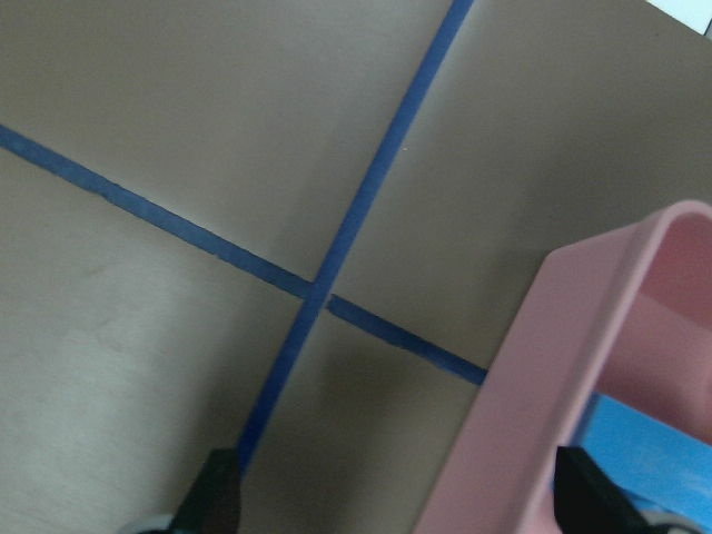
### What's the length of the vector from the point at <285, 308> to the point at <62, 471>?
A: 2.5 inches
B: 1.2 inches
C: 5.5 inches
C

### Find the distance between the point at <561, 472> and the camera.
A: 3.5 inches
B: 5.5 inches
B

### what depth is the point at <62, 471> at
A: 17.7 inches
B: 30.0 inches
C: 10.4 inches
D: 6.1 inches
C

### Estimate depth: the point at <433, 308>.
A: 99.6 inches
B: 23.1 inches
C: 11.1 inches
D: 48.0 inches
C

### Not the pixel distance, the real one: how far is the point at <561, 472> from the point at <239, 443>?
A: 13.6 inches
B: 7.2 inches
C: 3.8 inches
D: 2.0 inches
B

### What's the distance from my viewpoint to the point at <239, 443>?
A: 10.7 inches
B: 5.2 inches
A

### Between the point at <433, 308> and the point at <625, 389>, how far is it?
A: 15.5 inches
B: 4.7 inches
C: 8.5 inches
B

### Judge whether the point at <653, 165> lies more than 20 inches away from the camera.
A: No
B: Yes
A

